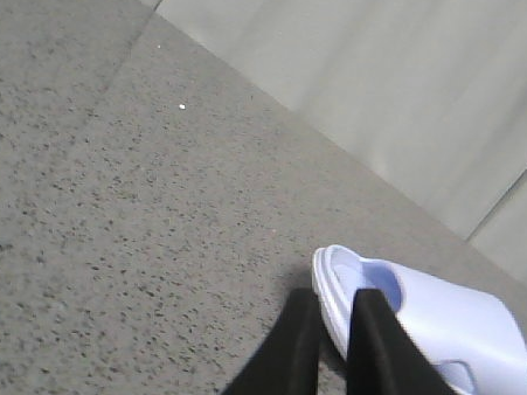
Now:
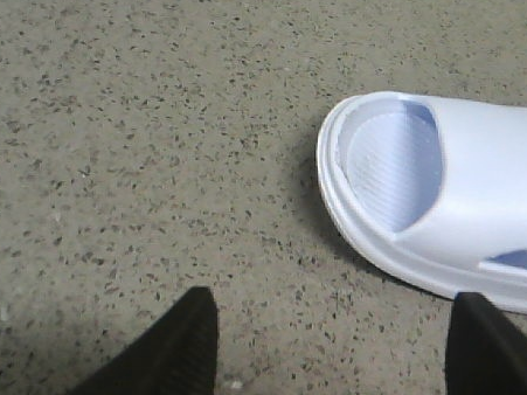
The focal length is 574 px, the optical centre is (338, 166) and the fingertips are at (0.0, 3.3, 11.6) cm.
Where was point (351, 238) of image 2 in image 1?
[336, 329]
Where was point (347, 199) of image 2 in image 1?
[338, 294]
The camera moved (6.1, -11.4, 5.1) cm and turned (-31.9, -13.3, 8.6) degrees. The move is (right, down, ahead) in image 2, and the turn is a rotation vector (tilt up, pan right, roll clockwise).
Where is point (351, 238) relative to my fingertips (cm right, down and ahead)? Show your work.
Same point in image 1: (336, 329)
Lens distortion: small
Without the rotation = (336, 329) rotated by (31.9, 13.3, -8.6) degrees = (475, -12)
Disparity in y = -12 − 238 = -250 px
Pixels from centre = -12 − 166 = -178 px
Depth = (focal length × move down − pixels from centre × move ahead) / disparity = (574 × (-11.4) − (-178) × 5.1) / (-250) = (-6543.6 − (-907.8)) / (-250) = -5635.8 / (-250) = 22.5 cm
Right of the camera = (x − centre x) × depth / focal length = (351 − 338) × 22.5 / 574 = 0.5 cm
Down from the camera = (y − centre y) × depth / focal length = (238 − 166) × 22.5 / 574 = 2.8 cm
Offset = (right, down, depth) − fingertips = (0.5, 2.8, 22.5) − (0.0, 3.3, 11.6) = (0.5, -0.5, 10.9) cm
Between the fingers? no
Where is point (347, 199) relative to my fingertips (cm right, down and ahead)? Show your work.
Same point in image 1: (338, 294)
Lens distortion: small
Without the rotation = (338, 294) rotated by (31.9, 13.3, -8.6) degrees = (474, -49)
Disparity in y = -49 − 199 = -248 px
Pixels from centre = -49 − 166 = -215 px
Depth = (focal length × move down − pixels from centre × move ahead) / disparity = (574 × (-11.4) − (-215) × 5.1) / (-248) = (-6543.6 − (-1096.5)) / (-248) = -5447.1 / (-248) = 22.0 cm
Right of the camera = (x − centre x) × depth / focal length = (347 − 338) × 22.0 / 574 = 0.3 cm
Down from the camera = (y − centre y) × depth / focal length = (199 − 166) × 22.0 / 574 = 1.3 cm
Offset = (right, down, depth) − fingertips = (0.3, 1.3, 22.0) − (0.0, 3.3, 11.6) = (0.3, -2.0, 10.4) cm
Between the fingers? no
